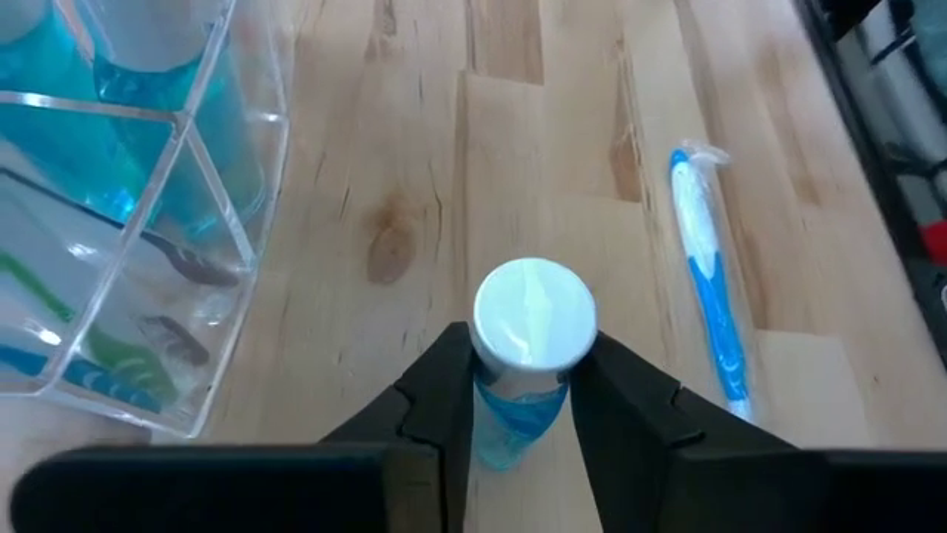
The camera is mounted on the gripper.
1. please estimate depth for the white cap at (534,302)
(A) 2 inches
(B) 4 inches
B
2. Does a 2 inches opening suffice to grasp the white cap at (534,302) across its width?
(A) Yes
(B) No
A
